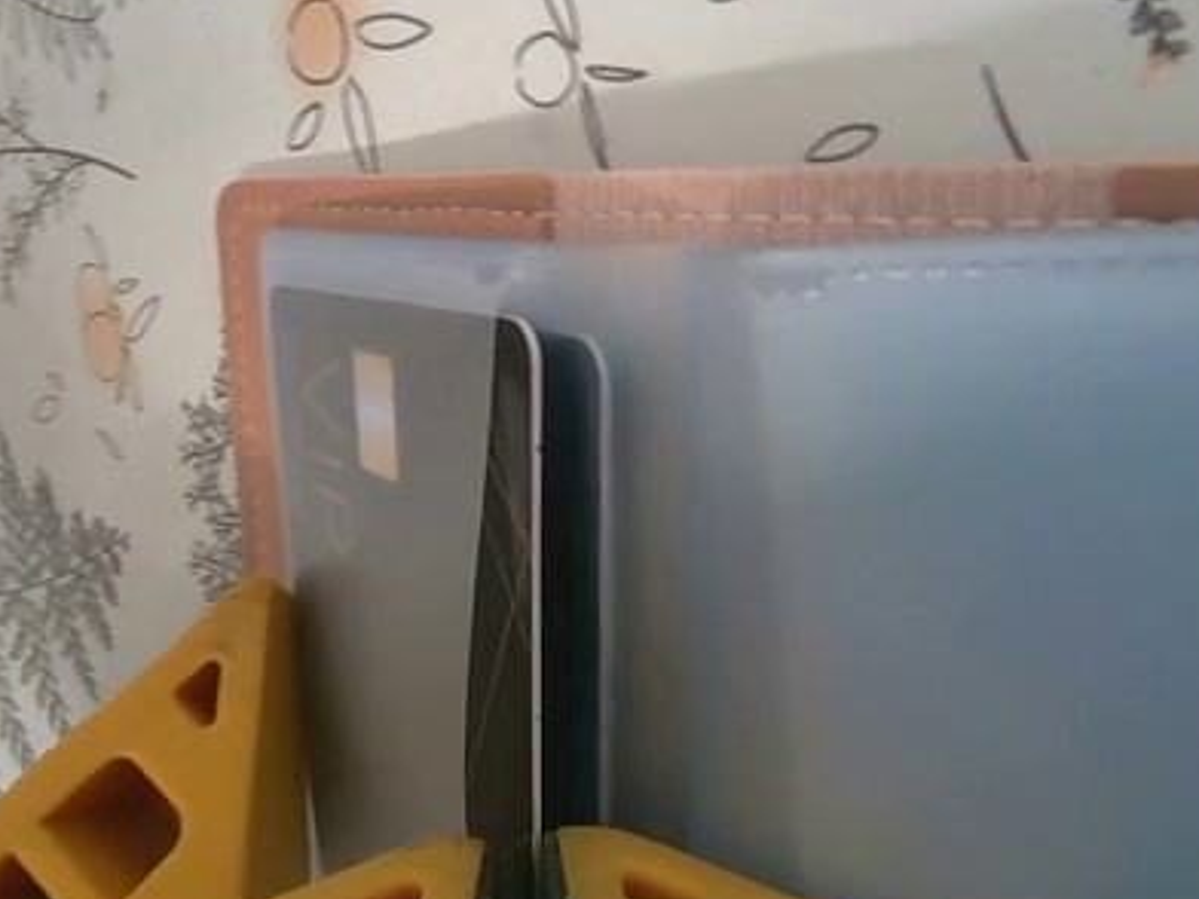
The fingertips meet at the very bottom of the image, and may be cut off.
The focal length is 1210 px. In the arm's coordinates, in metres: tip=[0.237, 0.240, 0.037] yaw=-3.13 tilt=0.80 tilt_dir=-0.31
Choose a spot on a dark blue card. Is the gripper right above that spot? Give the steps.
Dark blue card: pixel (573, 582)
Where the gripper would land: (613, 836)
Error right in the picture ≈ -0.006 m
Error up in the picture ≈ 0.021 m
Picture right, in the arm's axes = (cos(yaw), sin(yaw)) = (cos(-3.13), sin(-3.13)) = (-1.000, -0.012)
Picture up, in the arm's axes = (-sin(yaw), cos(yaw)) = (0.012, -1.000)
Move = error right × picture right + error up × picture up = -0.006 × (-1.000, -0.012) + 0.021 × (0.012, -1.000) = (0.006, -0.021) m
Target = tip + move = (0.237, 0.240) + (0.006, -0.021) = (0.243, 0.219) m
Distance to move = √(0.006² + (-0.021)²) = 0.022 m
Lined up (within 0.02 m)? 0.022 ≥ 0.02, so no
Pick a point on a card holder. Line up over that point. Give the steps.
Card holder: pixel (757, 200)
Where the gripper would land: (613, 836)
Error right in the picture ≈ 0.006 m
Error up in the picture ≈ 0.052 m
Picture right, in the arm's axes = (cos(yaw), sin(yaw)) = (cos(-3.13), sin(-3.13)) = (-1.000, -0.012)
Picture up, in the arm's axes = (-sin(yaw), cos(yaw)) = (0.012, -1.000)
Move = error right × picture right + error up × picture up = 0.006 × (-1.000, -0.012) + 0.052 × (0.012, -1.000) = (-0.005, -0.052) m
Target = tip + move = (0.237, 0.240) + (-0.005, -0.052) = (0.232, 0.188) m
Distance to move = √((-0.005)² + (-0.052)²) = 0.052 m
Lined up already (within 0.02 m)? 0.052 ≥ 0.02, so no
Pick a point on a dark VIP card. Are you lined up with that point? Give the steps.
Dark VIP card: pixel (423, 551)
Where the gripper would land: (613, 836)
Error right in the picture ≈ -0.024 m
Error up in the picture ≈ 0.020 m
Picture right, in the arm's axes = (cos(yaw), sin(yaw)) = (cos(-3.13), sin(-3.13)) = (-1.000, -0.012)
Picture up, in the arm's axes = (-sin(yaw), cos(yaw)) = (0.012, -1.000)
Move = error right × picture right + error up × picture up = -0.024 × (-1.000, -0.012) + 0.020 × (0.012, -1.000) = (0.024, -0.020) m
Target = tip + move = (0.237, 0.240) + (0.024, -0.020) = (0.261, 0.220) m
Distance to move = √(0.024² + (-0.020)²) = 0.031 m
Lined up (within 0.02 m)? 0.031 ≥ 0.02, so no
